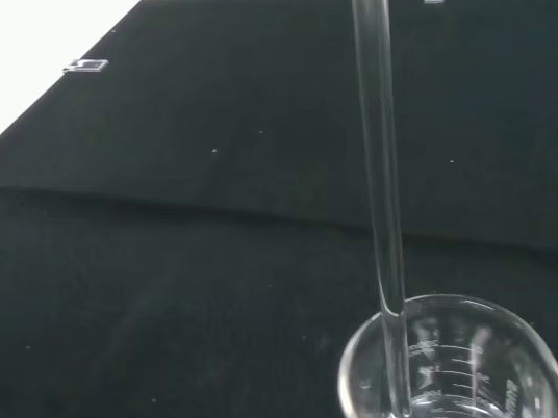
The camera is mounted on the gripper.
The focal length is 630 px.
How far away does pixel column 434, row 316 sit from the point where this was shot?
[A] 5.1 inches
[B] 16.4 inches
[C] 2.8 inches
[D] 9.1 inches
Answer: D
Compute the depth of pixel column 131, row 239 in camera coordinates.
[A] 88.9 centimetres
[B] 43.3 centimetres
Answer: B
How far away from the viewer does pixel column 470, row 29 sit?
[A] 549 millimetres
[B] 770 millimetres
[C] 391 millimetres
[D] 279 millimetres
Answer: A
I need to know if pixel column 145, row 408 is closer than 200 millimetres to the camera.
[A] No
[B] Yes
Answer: A
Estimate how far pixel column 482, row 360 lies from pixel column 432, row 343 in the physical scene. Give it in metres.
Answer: 0.018 metres
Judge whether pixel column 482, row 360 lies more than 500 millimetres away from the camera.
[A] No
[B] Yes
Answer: A
